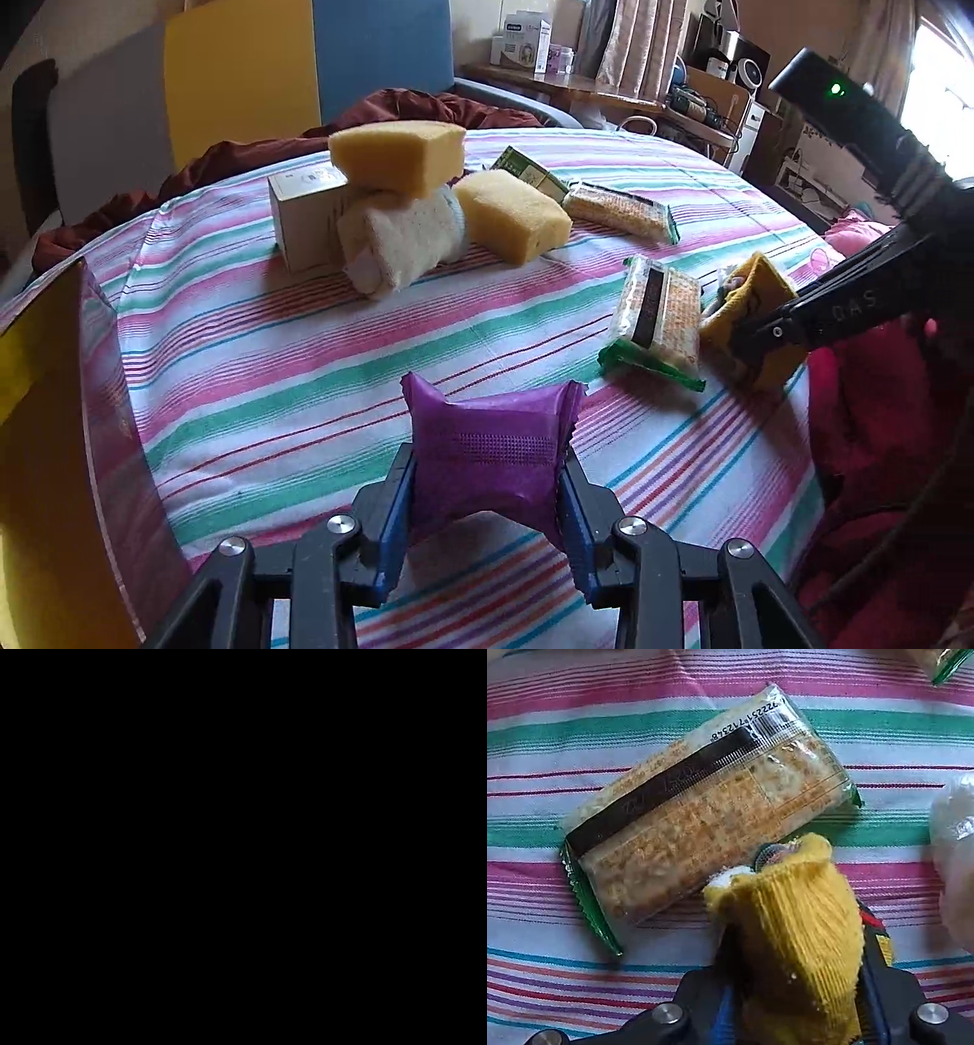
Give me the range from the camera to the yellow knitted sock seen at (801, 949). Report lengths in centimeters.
8.8 cm.
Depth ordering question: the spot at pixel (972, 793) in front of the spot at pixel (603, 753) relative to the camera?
Yep.
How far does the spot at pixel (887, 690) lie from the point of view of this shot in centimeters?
15.9 cm.
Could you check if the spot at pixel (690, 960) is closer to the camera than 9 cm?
Nope.
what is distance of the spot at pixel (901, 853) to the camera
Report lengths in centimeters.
14.8 cm.
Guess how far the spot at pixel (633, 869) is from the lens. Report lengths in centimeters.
14.1 cm.
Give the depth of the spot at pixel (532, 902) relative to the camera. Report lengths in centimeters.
16.2 cm.
